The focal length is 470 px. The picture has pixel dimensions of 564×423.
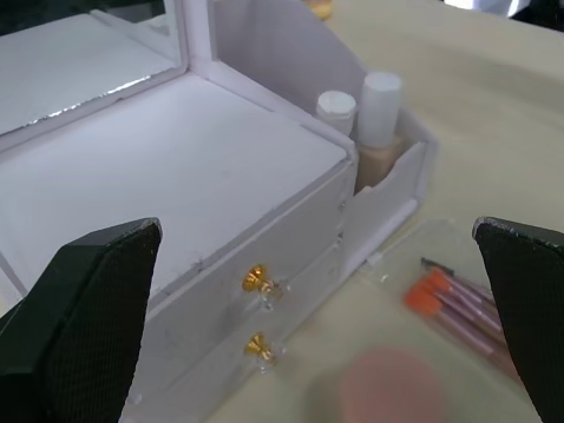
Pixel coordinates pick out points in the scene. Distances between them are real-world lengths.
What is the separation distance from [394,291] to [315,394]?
9.1 centimetres

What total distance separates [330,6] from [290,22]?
0.324 metres

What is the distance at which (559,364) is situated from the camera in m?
0.074

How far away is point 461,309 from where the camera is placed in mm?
298

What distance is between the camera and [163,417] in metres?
0.210

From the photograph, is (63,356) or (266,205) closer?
(63,356)

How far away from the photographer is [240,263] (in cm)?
19.7

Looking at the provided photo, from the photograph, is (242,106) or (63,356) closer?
(63,356)

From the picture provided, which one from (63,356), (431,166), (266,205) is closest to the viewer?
(63,356)

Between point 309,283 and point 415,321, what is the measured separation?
0.264ft

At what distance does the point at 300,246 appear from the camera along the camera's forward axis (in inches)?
9.28

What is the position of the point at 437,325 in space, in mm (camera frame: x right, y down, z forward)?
(97, 72, 295)

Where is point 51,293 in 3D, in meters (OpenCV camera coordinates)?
(-0.033, 0.012, 0.066)

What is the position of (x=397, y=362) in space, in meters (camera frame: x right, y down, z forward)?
(0.064, 0.084, 0.262)

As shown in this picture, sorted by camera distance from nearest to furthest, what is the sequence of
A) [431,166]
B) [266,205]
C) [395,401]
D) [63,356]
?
[63,356]
[266,205]
[395,401]
[431,166]

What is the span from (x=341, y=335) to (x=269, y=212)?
124 millimetres

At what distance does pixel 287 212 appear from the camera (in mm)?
210

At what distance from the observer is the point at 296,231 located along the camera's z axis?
224mm

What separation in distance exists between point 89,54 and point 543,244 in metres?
0.289

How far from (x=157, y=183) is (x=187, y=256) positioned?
1.98 inches

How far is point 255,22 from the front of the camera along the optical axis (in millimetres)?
380

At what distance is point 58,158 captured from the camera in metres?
0.229

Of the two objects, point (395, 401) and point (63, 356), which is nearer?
point (63, 356)
